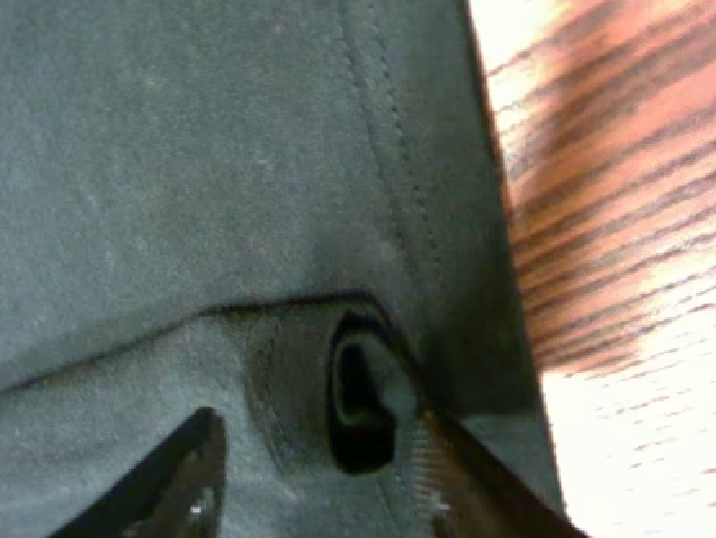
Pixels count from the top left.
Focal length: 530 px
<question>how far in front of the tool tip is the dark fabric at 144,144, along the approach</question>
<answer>The dark fabric at 144,144: 32 mm.</answer>
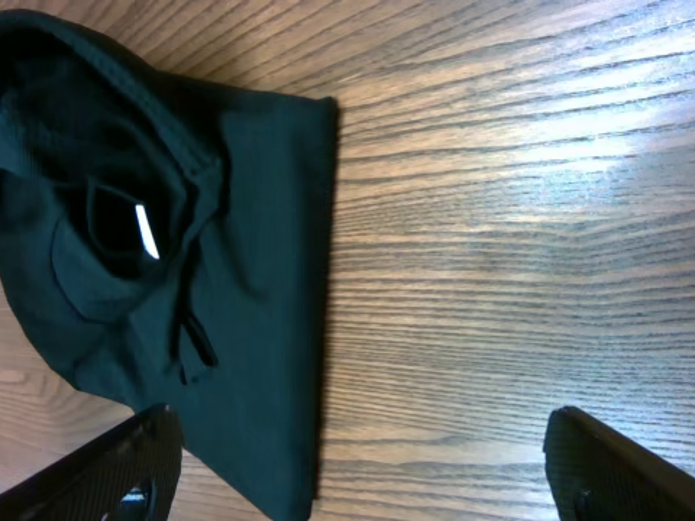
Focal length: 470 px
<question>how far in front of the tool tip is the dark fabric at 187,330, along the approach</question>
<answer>The dark fabric at 187,330: 149 mm.</answer>
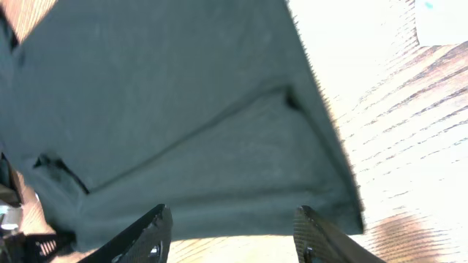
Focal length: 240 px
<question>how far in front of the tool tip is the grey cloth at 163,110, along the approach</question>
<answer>The grey cloth at 163,110: 183 mm.</answer>
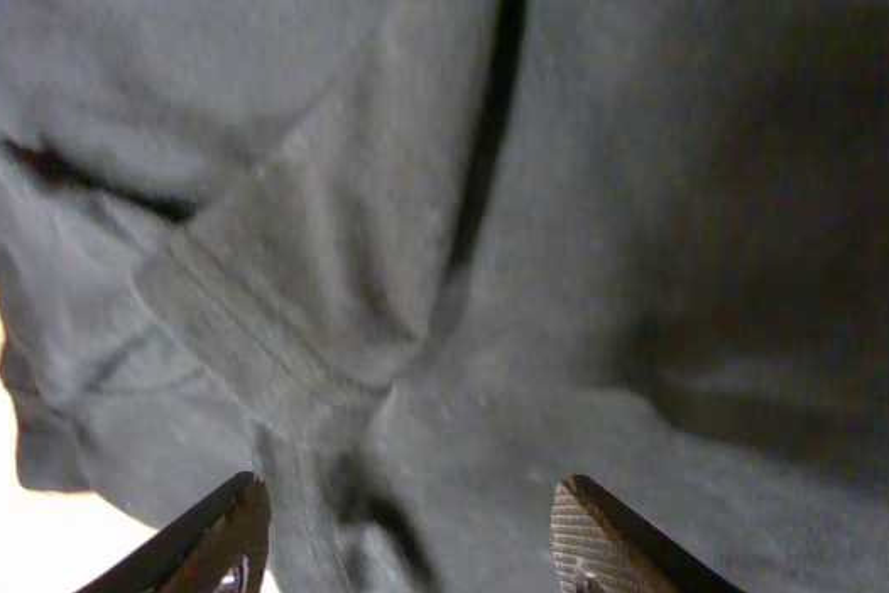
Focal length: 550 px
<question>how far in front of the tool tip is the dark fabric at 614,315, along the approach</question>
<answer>The dark fabric at 614,315: 43 mm.</answer>
